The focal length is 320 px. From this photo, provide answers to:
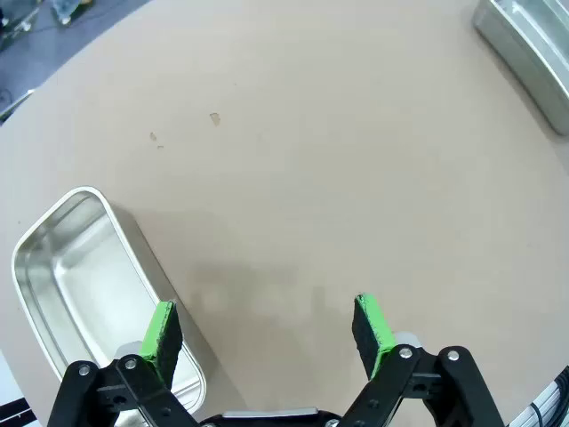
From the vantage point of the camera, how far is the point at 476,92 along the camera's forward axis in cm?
24.3

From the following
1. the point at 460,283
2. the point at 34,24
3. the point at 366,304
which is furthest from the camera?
the point at 34,24

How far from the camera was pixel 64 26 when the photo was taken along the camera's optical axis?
132.1 centimetres

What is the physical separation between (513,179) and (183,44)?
33.3cm

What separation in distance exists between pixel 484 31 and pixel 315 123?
215mm

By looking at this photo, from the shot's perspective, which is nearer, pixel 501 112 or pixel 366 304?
pixel 366 304

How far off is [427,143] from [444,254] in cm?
9.2

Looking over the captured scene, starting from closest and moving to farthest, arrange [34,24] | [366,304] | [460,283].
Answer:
1. [366,304]
2. [460,283]
3. [34,24]

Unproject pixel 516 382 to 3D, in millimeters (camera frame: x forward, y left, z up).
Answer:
(217, -227, -154)

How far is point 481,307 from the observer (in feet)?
0.749

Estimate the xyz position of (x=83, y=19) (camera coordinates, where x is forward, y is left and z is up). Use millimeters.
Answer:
(1311, 1080, 1117)

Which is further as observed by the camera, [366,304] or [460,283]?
[460,283]

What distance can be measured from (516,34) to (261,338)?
35.4cm

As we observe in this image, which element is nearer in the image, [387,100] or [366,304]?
[366,304]

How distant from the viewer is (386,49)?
10.00 inches

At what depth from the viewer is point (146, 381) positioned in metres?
0.084

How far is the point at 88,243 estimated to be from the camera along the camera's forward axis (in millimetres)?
260

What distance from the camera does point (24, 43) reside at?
1.350m

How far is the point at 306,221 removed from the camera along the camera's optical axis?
24.7cm

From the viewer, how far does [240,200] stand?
25.2 cm

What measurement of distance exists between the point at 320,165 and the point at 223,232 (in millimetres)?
92

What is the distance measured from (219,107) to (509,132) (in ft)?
0.876

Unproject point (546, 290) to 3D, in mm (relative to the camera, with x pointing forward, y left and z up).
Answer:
(222, -252, -66)
